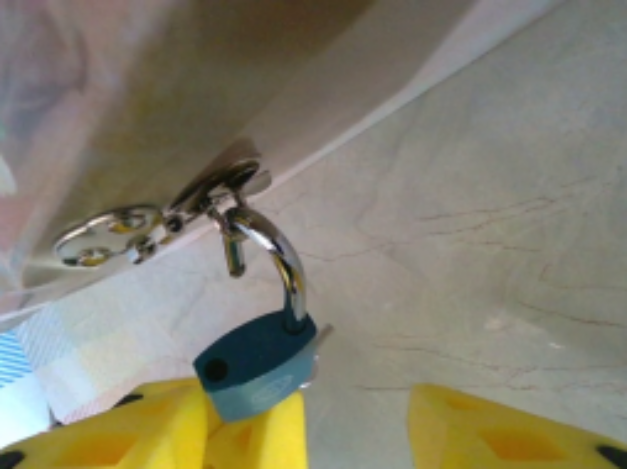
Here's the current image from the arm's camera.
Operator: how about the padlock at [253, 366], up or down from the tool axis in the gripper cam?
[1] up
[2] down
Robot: 1
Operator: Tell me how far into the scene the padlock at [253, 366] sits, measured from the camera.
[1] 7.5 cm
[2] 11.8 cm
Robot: 1
